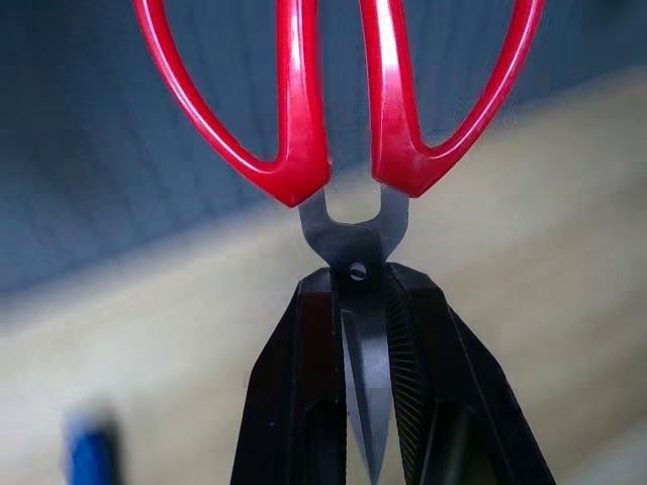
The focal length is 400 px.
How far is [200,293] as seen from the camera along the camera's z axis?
0.938 feet

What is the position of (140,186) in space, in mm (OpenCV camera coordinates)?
(-113, -36, 246)

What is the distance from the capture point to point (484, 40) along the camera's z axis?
0.927 feet

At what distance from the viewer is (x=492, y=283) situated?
10.71 inches

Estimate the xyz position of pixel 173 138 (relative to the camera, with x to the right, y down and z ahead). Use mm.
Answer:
(-88, -63, 235)

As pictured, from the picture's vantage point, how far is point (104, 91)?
7.93 inches

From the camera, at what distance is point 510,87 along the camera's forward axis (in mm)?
80

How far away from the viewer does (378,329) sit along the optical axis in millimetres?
99

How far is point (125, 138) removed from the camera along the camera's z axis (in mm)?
222

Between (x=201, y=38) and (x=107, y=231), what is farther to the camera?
(x=107, y=231)

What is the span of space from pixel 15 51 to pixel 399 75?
188 mm

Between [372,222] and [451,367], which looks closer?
[451,367]

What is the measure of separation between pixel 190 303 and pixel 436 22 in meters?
0.251

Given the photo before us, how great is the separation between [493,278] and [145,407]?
0.781 feet

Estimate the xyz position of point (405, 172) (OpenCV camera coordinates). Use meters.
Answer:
(0.018, -0.015, 0.085)

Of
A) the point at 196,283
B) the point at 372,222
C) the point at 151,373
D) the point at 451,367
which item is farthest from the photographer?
the point at 196,283

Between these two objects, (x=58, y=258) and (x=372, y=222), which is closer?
(x=372, y=222)

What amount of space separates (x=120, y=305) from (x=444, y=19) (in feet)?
0.970

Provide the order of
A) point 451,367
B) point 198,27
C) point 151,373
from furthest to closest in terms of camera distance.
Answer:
1. point 151,373
2. point 198,27
3. point 451,367

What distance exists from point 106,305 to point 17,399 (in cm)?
7.4

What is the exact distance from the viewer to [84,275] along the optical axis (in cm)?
27.3

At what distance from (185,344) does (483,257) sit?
0.706 ft

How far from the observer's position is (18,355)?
0.862ft
